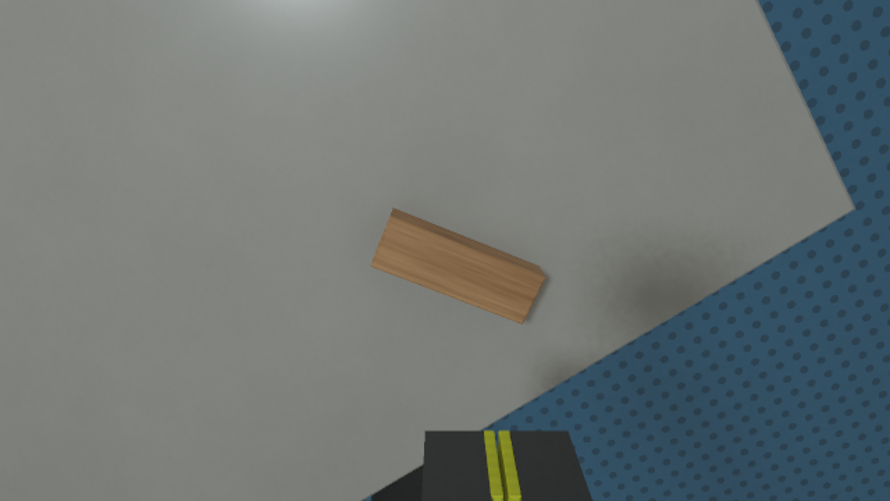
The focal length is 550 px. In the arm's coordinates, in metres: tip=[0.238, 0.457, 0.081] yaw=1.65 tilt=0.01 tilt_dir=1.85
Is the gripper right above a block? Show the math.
Block: at (458, 266)
Where the gripper would land: (464, 270)
Gap right in the image ≈ -0.003 m
Gap up in the image ≈ 0.002 m
Image right, in the arm's axes = (cos(yaw), sin(yaw)) = (cos(1.65), sin(1.65)) = (-0.079, 0.997)
Image up, in the arm's axes = (-sin(yaw), cos(yaw)) = (-0.997, -0.079)
Move = gap right · image right + gap up · image up = -0.003 · (-0.079, 0.997) + 0.002 · (-0.997, -0.079) = (-0.002, -0.003) m
Goal = tip + move = (0.238, 0.457) + (-0.002, -0.003) = (0.236, 0.454) m
Length of the move = √((-0.002)² + (-0.003)²) = 0.004 m
Lined up (within 0.02 m)? 0.004 < 0.02, so yes
